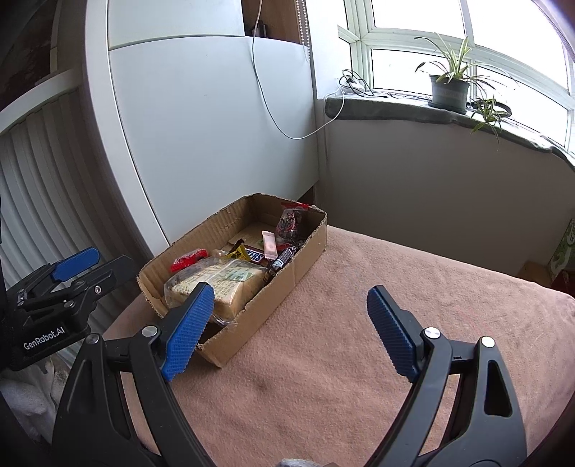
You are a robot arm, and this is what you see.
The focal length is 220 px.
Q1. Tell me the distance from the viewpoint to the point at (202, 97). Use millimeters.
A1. 337 mm.

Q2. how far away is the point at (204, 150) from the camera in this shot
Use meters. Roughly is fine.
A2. 0.38 m.

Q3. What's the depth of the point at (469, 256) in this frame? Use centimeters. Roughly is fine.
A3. 63 cm.

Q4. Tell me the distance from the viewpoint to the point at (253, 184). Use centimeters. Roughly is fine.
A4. 54 cm.

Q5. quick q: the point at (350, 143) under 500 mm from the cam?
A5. No.

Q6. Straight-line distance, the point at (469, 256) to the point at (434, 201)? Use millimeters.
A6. 283 mm.

